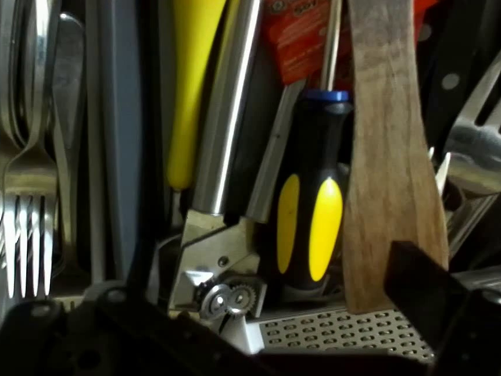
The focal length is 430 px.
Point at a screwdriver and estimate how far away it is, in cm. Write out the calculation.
Position in the image: (310, 196)
Endpoints: (301, 289), (326, 36)
Size in pixels = sqrt((326 - 301)**2 + (289 - 36)**2) = 254 px
Actual size ~ 11.5 cm
Distance from the camera = focal length * actual size / size in pixels = 430 * 11.5 / 254 = 19.5 cm
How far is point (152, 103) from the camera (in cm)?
21.4
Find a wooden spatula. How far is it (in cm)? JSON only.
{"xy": [394, 208], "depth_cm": 20.0}
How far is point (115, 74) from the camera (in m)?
0.177
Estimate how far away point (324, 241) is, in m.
0.198
